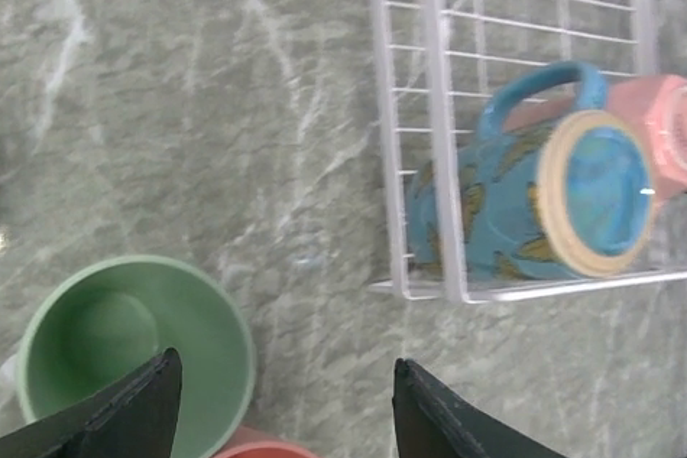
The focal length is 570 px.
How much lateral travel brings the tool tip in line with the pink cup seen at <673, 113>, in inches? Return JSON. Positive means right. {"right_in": 7.9}
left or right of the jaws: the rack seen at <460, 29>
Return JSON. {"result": "right"}
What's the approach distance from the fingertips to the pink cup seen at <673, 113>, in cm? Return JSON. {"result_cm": 19.2}
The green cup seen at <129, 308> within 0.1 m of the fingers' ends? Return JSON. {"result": false}
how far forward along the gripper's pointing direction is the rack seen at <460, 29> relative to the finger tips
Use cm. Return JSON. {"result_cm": 35.9}
